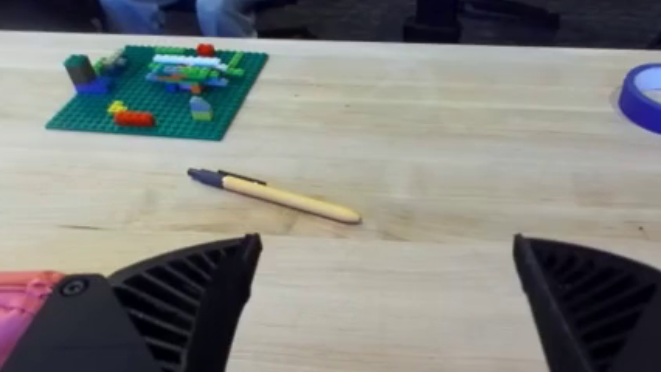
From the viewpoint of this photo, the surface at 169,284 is 15.8 cm away.
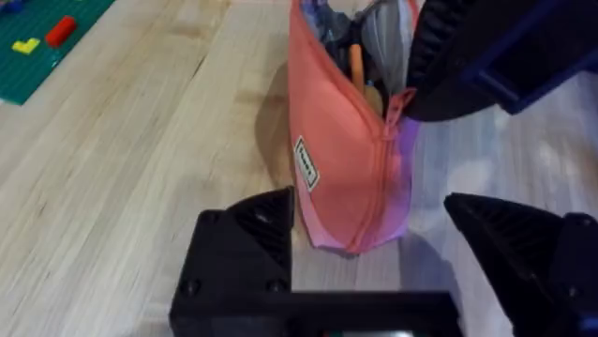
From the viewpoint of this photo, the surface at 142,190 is 26.6 cm away.
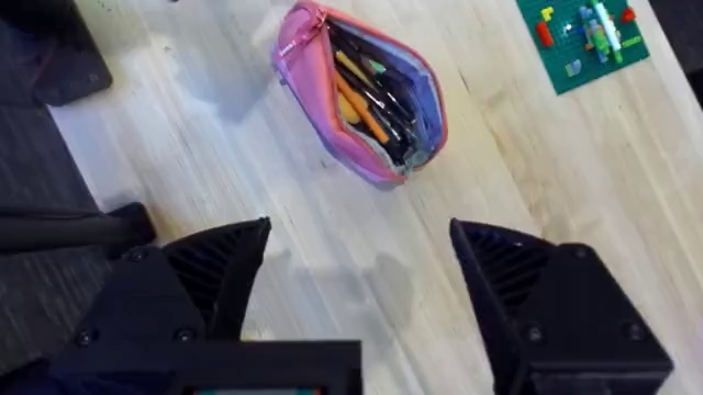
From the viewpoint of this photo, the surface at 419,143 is 45.9 cm away.
